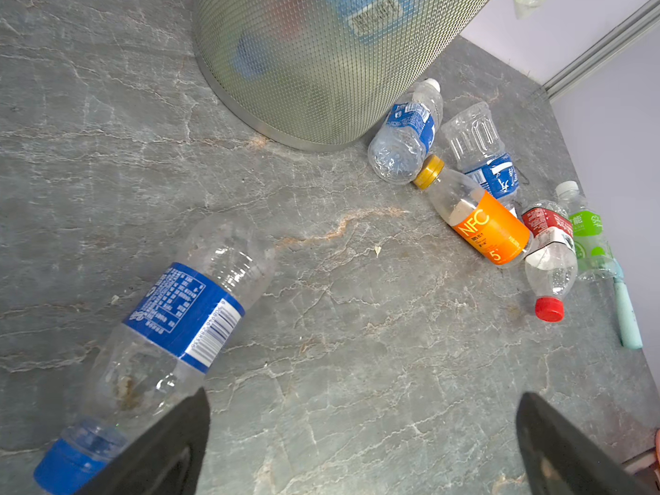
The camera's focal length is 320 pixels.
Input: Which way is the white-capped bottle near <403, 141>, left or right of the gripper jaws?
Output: Right
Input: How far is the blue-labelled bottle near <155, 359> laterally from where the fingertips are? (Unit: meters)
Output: 0.108m to the left
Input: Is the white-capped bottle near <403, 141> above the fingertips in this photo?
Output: Yes
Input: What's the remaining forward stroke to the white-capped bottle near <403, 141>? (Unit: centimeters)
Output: 28.5cm
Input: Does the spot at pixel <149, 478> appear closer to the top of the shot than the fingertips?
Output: No
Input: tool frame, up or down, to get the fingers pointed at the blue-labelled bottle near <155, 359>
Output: Down
